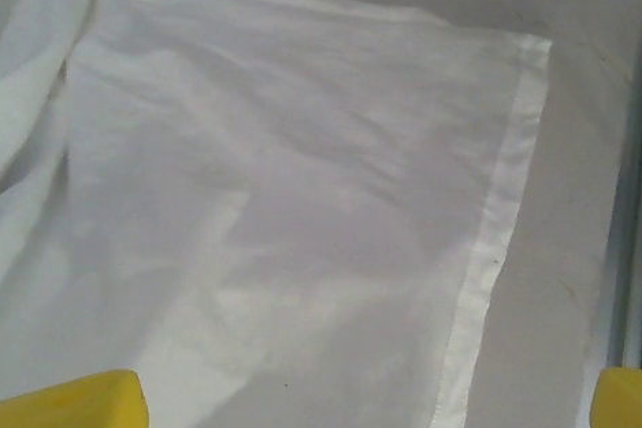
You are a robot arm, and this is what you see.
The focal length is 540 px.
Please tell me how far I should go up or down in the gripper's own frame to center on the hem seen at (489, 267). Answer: It's 9.2 centimetres down in the gripper's frame.
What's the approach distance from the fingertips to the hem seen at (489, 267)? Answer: About 18.3 centimetres.
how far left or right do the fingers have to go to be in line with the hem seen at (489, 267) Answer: Best guess: 6.9 centimetres right.
